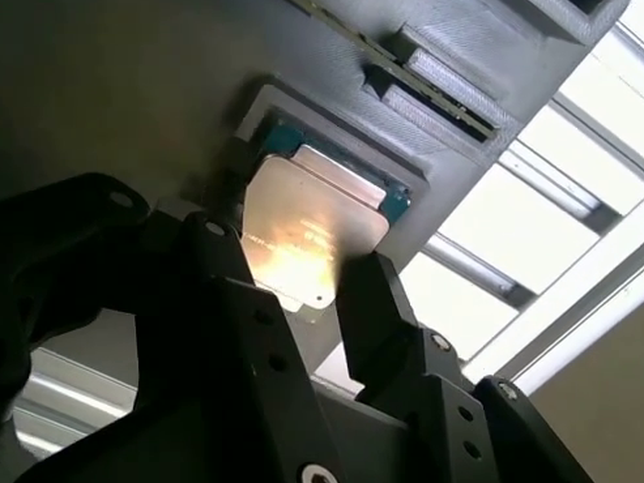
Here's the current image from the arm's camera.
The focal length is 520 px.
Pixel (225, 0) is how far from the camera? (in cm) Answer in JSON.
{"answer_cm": 13.8}
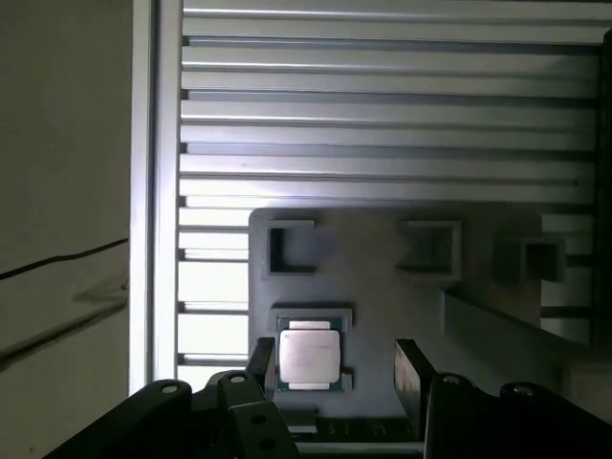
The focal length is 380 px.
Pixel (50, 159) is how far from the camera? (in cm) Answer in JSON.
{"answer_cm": 109.2}
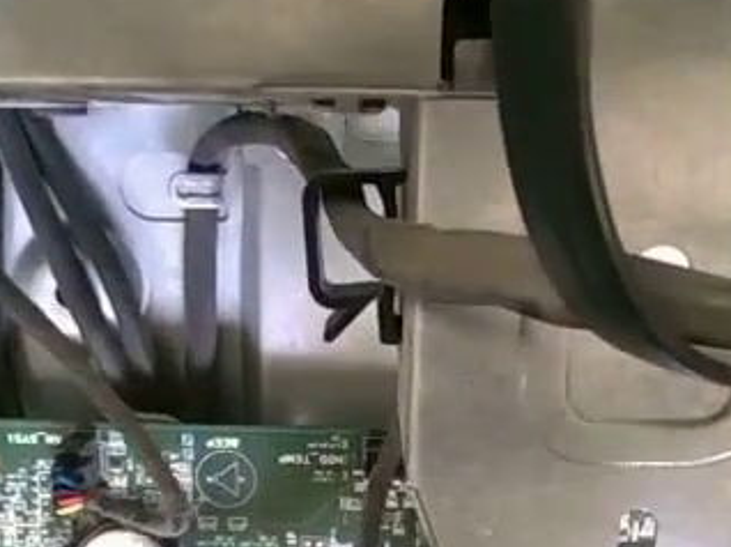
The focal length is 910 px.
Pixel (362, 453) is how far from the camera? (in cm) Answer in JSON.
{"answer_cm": 18.0}
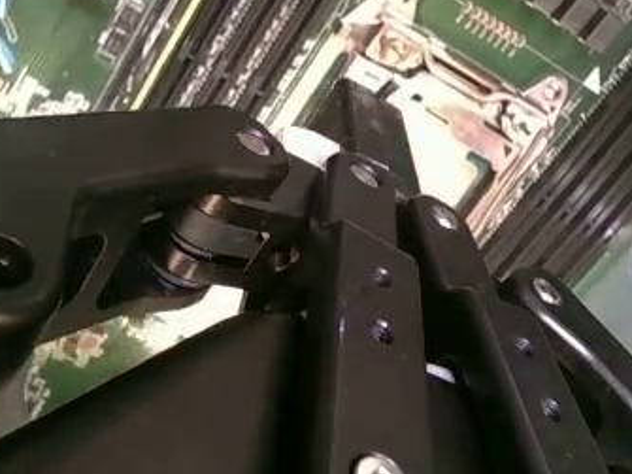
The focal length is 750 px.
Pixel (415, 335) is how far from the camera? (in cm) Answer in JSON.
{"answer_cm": 8.6}
